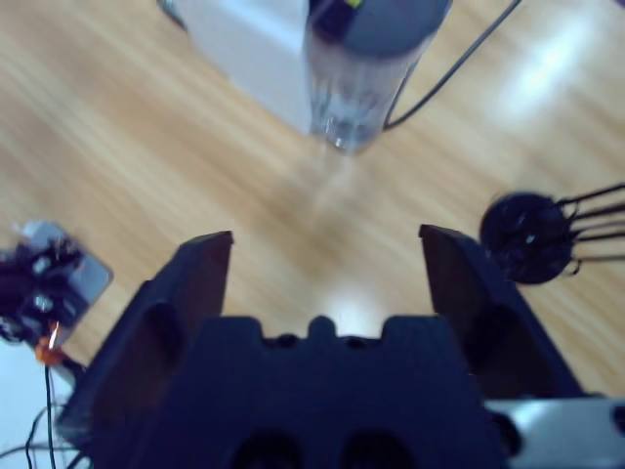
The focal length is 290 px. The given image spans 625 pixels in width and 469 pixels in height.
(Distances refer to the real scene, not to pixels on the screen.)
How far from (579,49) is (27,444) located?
857 mm

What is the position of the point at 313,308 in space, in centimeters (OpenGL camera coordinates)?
(-0.8, -7.1, -34.4)

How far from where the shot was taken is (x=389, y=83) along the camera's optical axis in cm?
21.6

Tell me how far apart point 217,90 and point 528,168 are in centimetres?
39.6

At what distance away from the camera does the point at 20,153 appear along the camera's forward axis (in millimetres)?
355

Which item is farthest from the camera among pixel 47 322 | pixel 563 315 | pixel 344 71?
pixel 563 315

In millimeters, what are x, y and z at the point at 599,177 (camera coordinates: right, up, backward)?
(346, 89, -352)

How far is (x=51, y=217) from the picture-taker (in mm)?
350

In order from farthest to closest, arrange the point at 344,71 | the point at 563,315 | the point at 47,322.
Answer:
the point at 563,315, the point at 47,322, the point at 344,71

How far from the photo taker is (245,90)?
1.157 ft

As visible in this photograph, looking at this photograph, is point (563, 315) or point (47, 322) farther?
point (563, 315)

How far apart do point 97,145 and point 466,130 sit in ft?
1.498

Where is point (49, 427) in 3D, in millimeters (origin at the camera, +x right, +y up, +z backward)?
(-325, -214, -332)

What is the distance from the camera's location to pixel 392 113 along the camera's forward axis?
357mm

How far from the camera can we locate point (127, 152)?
35.5cm

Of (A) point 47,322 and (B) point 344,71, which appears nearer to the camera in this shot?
(B) point 344,71

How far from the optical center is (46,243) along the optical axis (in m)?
0.338

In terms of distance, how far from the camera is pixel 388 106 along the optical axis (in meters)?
0.269

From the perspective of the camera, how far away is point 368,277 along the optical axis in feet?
1.134

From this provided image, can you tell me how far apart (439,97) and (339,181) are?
16.4 centimetres

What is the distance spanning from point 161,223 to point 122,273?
0.075 m

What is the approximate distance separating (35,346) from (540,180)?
2.037 ft
